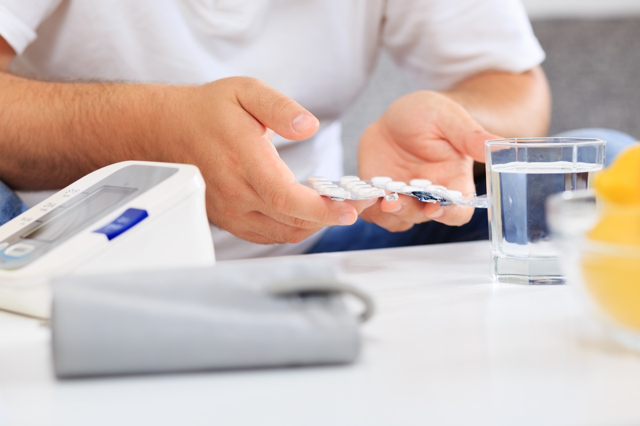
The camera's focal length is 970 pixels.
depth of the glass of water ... 587 mm
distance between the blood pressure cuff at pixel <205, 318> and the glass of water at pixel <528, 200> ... 230 mm
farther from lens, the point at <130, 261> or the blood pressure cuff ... The point at <130, 261>
